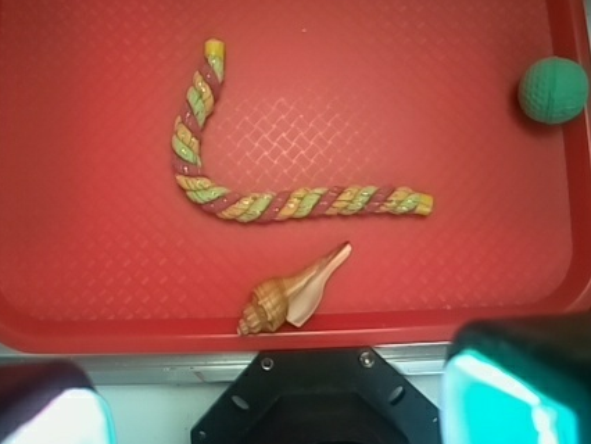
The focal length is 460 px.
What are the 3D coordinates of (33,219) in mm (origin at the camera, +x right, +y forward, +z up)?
(-174, 295, 2)

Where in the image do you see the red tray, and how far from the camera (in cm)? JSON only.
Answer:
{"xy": [67, 96], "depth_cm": 30.4}

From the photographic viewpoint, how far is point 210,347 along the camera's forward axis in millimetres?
277

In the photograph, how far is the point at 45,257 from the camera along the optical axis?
0.962ft

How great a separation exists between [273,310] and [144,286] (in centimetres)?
8.9

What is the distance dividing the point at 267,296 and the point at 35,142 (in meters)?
0.190

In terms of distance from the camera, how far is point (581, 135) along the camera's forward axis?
0.998 feet

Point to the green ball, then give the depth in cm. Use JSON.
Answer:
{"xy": [552, 92], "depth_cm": 29.1}

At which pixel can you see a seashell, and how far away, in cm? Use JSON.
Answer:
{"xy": [292, 290], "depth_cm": 27.8}

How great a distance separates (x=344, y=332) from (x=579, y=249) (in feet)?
0.556

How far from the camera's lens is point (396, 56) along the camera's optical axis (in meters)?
0.318

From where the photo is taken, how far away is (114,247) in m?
0.296

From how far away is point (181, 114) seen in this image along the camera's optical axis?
0.990ft

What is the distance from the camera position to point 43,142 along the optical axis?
30.1cm

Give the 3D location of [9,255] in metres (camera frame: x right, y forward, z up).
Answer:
(-0.191, 0.293, -0.022)

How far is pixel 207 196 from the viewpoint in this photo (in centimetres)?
29.6

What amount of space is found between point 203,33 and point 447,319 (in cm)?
25.1

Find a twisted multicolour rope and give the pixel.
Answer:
(278, 207)
